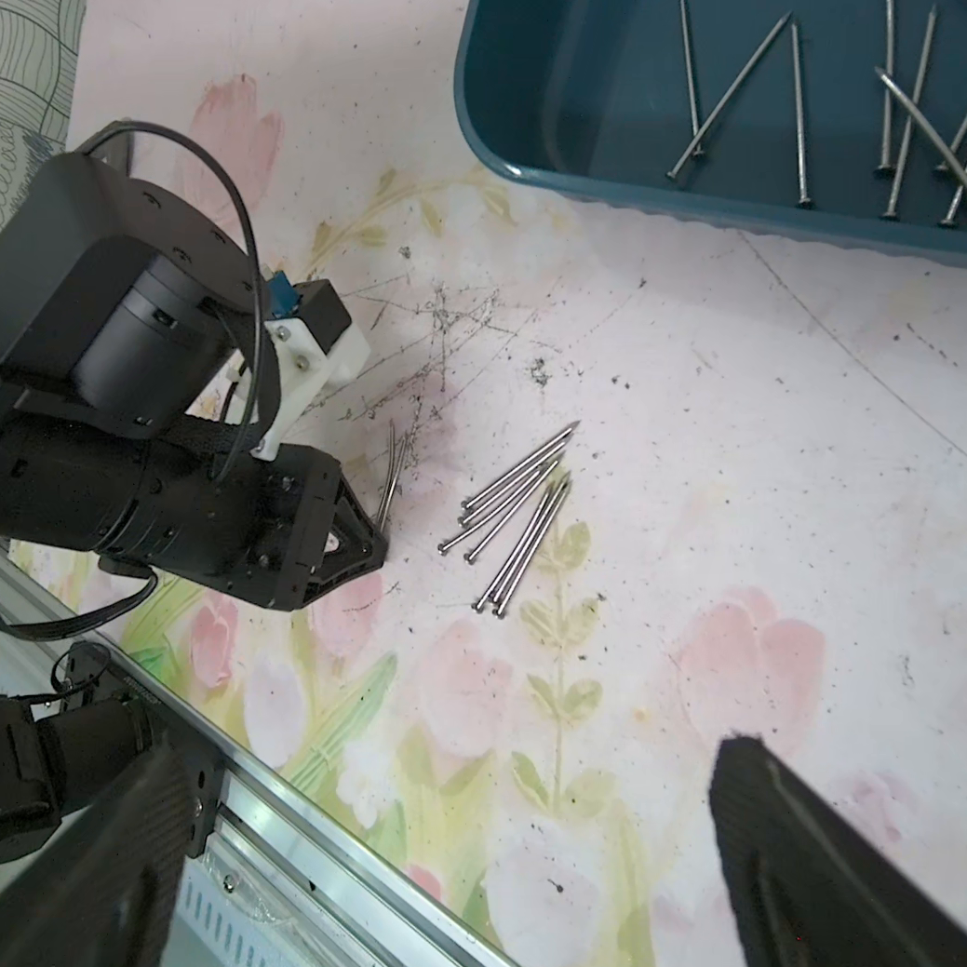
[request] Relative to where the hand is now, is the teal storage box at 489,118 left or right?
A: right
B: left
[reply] A: right
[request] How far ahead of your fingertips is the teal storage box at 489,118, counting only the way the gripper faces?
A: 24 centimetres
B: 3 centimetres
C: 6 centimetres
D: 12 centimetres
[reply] A: 24 centimetres
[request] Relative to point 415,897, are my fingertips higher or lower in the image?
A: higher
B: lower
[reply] A: higher
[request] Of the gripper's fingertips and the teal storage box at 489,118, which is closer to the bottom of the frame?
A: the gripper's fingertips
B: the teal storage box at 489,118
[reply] A: the gripper's fingertips
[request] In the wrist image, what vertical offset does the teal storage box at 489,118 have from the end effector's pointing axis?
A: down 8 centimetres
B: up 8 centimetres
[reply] B: up 8 centimetres
